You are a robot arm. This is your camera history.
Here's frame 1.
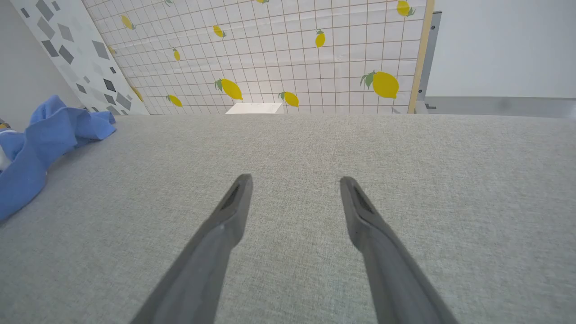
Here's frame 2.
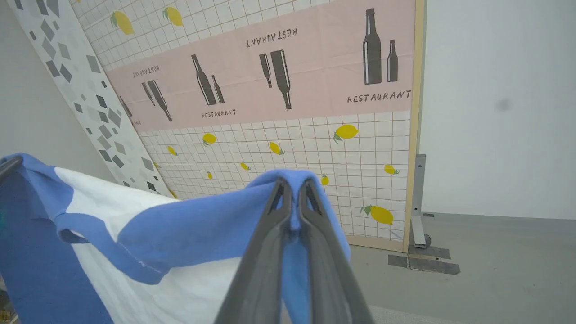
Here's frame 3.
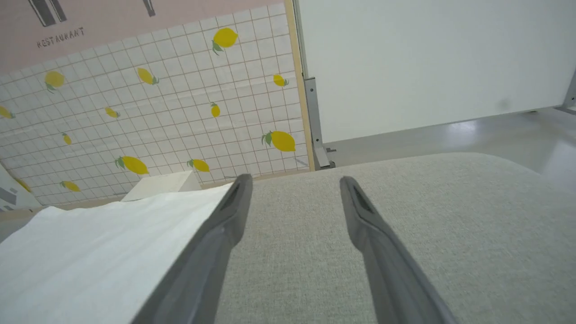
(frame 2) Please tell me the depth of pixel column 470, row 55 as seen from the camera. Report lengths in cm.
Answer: 64.9
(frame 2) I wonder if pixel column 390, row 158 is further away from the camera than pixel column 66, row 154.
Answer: Nope.
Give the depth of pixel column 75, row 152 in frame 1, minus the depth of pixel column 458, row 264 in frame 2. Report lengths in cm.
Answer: -46.9
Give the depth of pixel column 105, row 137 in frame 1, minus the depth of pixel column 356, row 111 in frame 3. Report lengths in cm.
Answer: -58.1
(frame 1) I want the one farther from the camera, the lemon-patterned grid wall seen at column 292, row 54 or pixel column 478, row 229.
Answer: lemon-patterned grid wall seen at column 292, row 54
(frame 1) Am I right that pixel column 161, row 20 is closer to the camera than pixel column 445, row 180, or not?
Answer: Nope.
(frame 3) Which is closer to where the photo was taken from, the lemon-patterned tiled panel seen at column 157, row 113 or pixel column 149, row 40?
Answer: pixel column 149, row 40
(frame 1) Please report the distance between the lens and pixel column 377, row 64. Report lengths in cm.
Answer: 67.5
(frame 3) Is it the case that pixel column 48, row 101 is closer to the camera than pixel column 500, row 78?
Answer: Yep.
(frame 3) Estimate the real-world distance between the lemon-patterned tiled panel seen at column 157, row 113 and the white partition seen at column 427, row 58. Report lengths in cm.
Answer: 100.6
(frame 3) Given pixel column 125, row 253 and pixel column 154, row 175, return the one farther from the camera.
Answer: pixel column 154, row 175
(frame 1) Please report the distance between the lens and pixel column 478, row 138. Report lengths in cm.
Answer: 21.3
